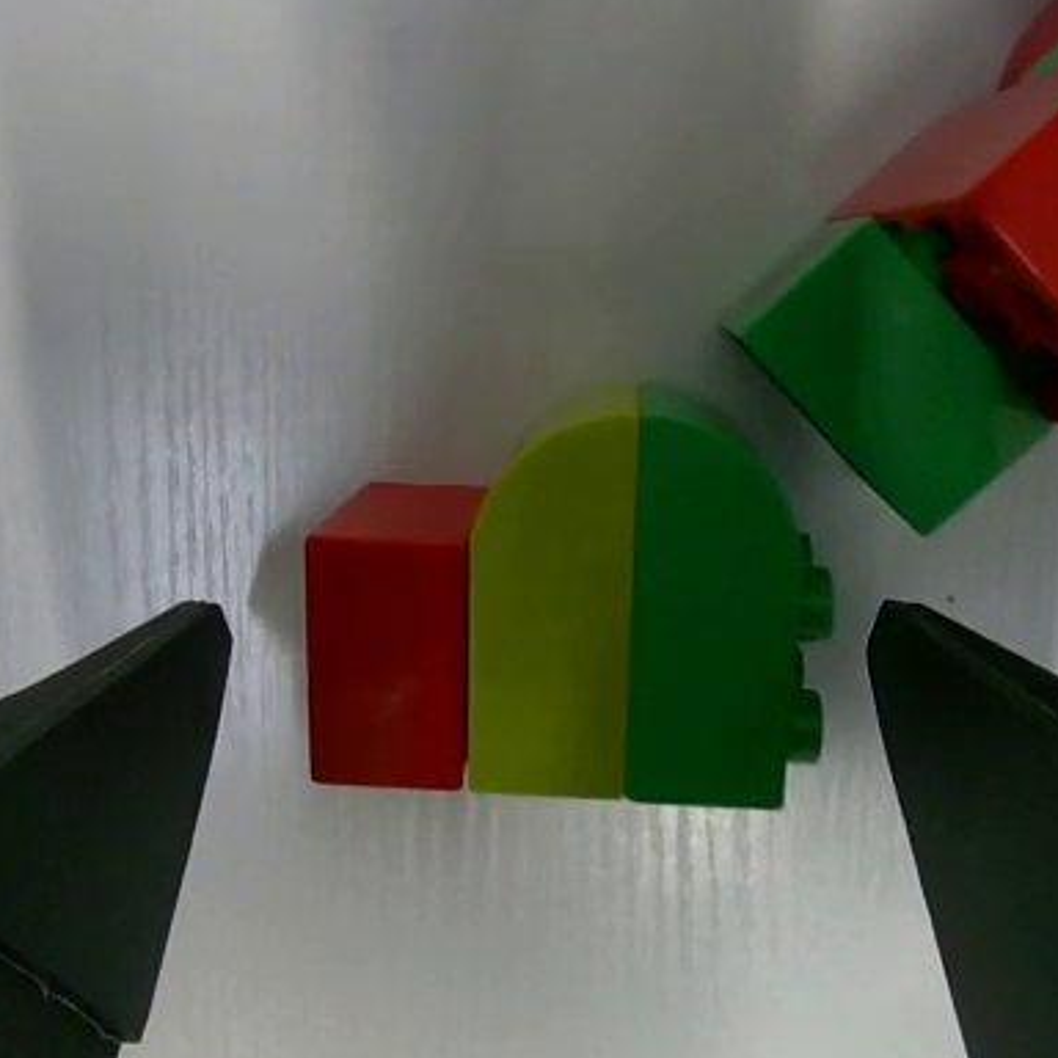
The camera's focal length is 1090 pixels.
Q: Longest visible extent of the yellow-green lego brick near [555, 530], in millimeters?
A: 45 mm
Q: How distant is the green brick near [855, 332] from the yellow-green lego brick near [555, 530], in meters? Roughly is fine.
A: 0.04 m
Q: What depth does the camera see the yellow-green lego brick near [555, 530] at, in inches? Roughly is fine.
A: 5 in
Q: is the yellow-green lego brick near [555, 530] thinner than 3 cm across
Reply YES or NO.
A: YES
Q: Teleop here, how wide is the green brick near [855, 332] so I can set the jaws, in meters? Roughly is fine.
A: 0.02 m
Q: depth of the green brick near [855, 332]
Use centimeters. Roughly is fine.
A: 12 cm
